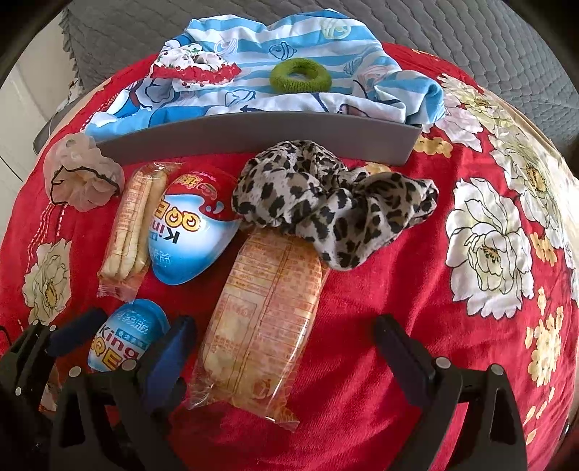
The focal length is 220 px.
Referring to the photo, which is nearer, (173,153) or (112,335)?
(112,335)

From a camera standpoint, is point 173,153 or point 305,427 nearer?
point 305,427

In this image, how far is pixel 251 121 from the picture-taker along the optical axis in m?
0.129

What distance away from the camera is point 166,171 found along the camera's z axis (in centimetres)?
13.7

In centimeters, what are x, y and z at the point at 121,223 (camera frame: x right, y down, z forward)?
(-10.8, -1.6, 11.4)

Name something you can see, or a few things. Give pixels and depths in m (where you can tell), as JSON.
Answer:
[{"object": "cream scrunchie", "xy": [80, 181]}, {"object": "blue striped cloth", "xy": [271, 47]}, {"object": "grey tray", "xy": [253, 138], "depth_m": 0.142}, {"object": "long biscuit pack", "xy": [261, 319]}, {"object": "green hair tie", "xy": [300, 76]}, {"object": "red-trimmed scrunchie", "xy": [195, 69]}]

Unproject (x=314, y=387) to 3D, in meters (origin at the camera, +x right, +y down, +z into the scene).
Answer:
(0.012, 0.065, 0.090)

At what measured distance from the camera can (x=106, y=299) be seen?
0.116 metres

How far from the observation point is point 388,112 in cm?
11.0

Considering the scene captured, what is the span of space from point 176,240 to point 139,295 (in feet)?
0.182

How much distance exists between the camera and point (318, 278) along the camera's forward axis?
9.2 centimetres

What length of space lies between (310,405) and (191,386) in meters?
0.058

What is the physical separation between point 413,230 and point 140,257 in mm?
169

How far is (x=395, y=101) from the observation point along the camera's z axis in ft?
0.356

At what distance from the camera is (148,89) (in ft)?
0.600

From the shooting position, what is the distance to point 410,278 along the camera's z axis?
110 millimetres

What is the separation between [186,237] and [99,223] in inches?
5.13
